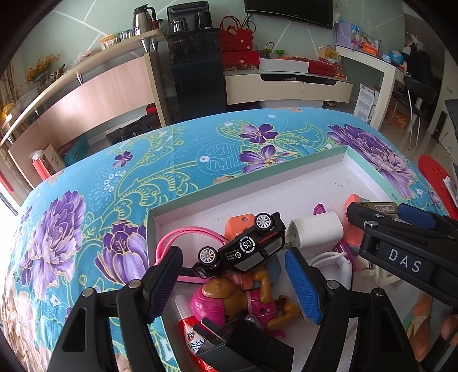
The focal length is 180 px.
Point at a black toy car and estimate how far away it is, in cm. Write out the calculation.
Position in the image: (258, 243)
Opposite edges: (198, 276), (284, 224)
Apparent span = √((284 − 198)² + (276 − 224)²) = 100 px
Real span ≈ 6.9 cm
Distance = focal length × real span ÷ apparent span = 180 × 6.9 ÷ 100 = 12.4 cm
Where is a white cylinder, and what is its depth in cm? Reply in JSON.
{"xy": [317, 234], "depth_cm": 12.6}
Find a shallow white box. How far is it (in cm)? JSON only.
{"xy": [266, 63], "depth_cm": 99.3}
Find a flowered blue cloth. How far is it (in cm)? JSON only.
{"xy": [96, 207], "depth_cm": 20.9}
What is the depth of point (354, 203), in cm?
13.0
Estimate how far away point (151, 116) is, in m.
1.079
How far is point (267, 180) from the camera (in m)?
0.207
